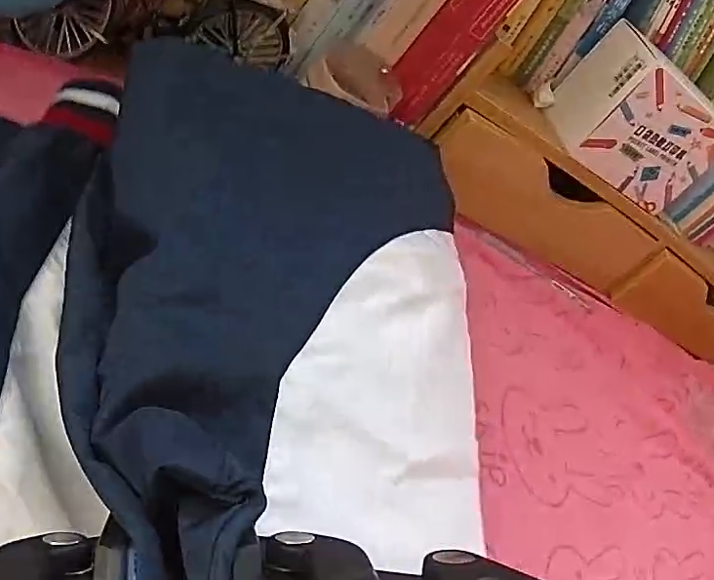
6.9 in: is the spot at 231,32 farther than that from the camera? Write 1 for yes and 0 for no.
1
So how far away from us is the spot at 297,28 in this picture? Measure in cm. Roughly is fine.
Seen from the camera, the spot at 297,28 lies at a depth of 42 cm.
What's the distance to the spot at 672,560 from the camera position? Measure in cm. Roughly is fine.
The spot at 672,560 sits 46 cm from the camera.
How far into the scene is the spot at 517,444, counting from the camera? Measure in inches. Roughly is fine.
Along the camera's viewing axis, the spot at 517,444 is 16 in out.
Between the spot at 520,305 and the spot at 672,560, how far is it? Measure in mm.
Measured point to point, the spot at 672,560 and the spot at 520,305 are 215 mm apart.
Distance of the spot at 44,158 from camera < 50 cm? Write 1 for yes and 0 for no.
1
